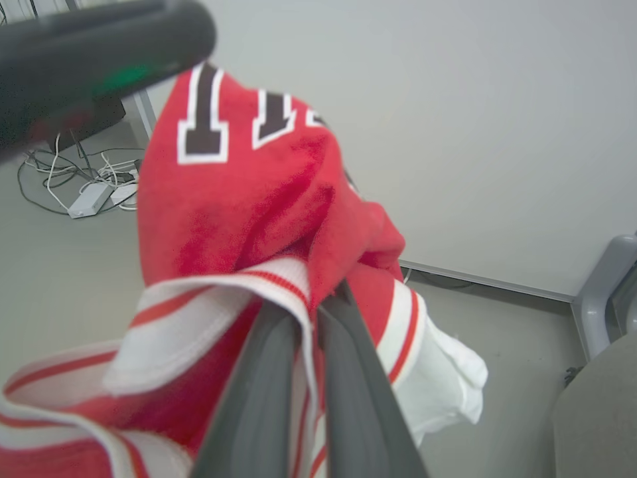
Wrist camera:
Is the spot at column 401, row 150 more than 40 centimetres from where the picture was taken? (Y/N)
Y
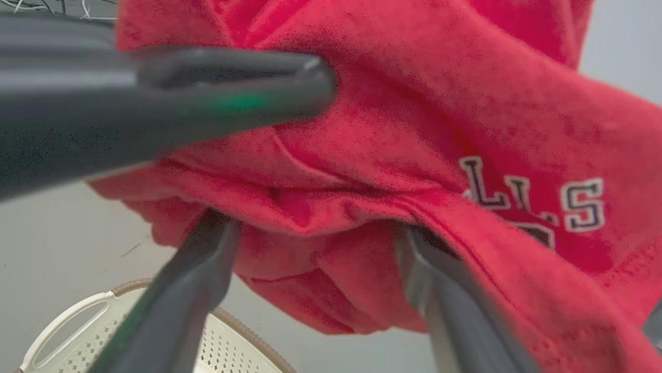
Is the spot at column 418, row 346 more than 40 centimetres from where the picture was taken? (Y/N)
Y
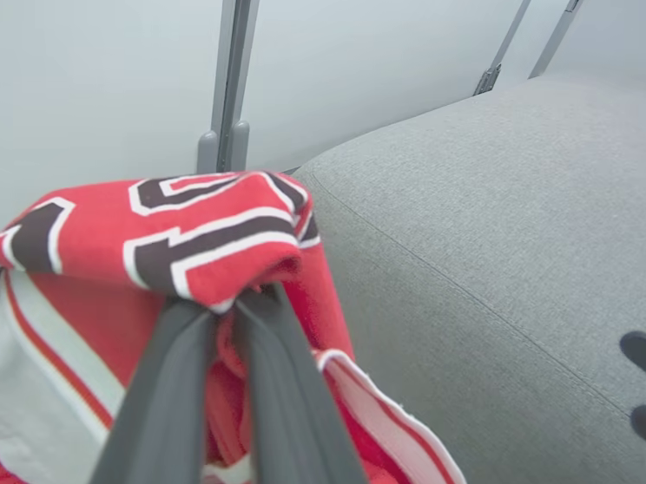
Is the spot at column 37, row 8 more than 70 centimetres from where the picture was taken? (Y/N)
N
